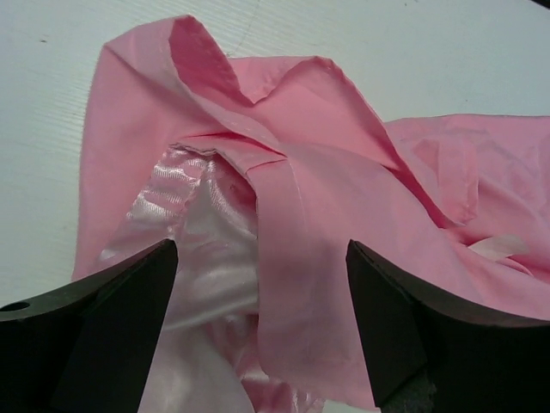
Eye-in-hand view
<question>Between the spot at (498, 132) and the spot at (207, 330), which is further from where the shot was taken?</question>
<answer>spot at (498, 132)</answer>
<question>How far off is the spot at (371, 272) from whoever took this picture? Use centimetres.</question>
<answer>11.3</answer>
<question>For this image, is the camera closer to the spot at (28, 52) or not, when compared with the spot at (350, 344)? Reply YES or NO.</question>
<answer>NO</answer>
